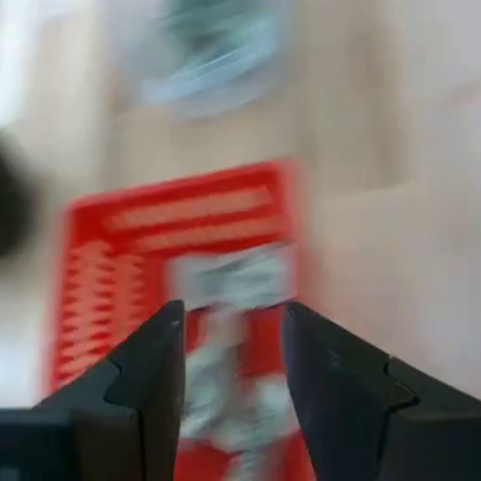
Are the gripper fingertips closer than 6 centimetres to the red basket at (231,286)? Yes or no?

No

